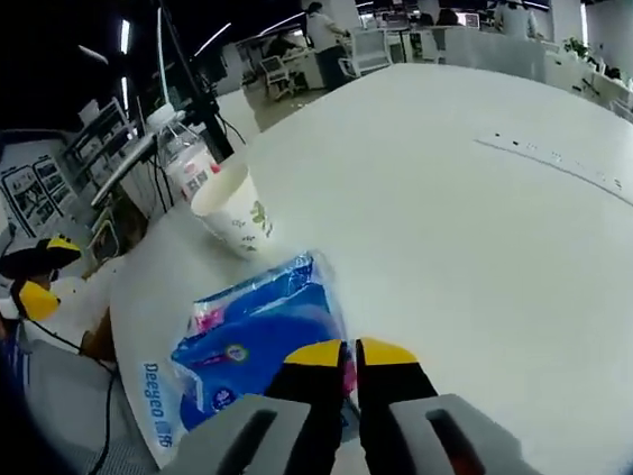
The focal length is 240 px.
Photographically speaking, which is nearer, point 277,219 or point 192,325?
point 192,325

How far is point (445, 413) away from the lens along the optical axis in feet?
0.145

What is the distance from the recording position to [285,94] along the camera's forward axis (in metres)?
3.958

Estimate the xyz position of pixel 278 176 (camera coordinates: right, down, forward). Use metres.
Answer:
(-0.057, -0.090, 0.344)

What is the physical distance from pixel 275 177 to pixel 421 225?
8.92 inches

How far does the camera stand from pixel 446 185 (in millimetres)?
225

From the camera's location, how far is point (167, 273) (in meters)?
0.289

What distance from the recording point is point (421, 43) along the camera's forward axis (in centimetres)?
332.8

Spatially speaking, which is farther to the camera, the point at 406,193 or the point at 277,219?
the point at 277,219

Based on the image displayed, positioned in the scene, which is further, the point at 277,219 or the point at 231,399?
the point at 277,219

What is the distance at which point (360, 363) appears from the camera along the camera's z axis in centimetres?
8.6

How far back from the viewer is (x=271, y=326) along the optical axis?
14.3 centimetres

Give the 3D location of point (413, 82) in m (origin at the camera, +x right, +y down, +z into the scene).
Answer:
(0.253, -0.427, 0.506)

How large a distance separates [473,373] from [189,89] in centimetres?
68.6

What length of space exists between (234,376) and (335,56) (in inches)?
146.92

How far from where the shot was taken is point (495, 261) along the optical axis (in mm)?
153

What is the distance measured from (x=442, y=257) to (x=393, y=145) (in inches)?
7.88

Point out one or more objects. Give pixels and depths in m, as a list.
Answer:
- blue tissue pack (249, 336): 0.144 m
